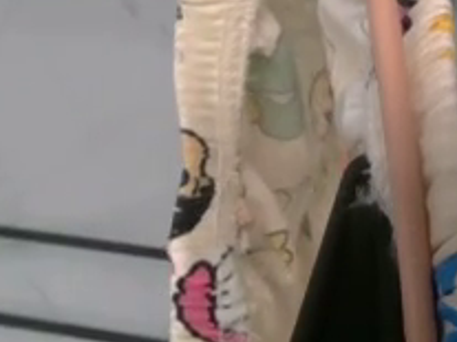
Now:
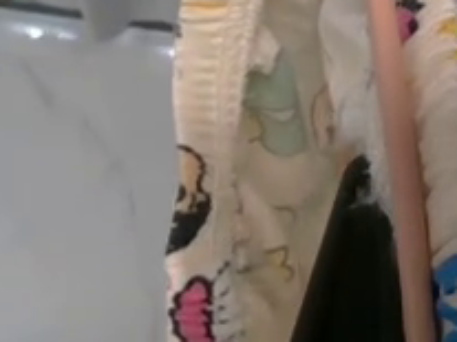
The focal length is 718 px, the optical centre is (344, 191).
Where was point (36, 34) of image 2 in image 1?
out of view
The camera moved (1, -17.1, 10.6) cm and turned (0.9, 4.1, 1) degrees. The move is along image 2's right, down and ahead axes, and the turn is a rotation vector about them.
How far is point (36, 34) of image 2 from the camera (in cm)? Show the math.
In image 1: out of view, so can't triangulate
Depth ≈ 138.3 cm
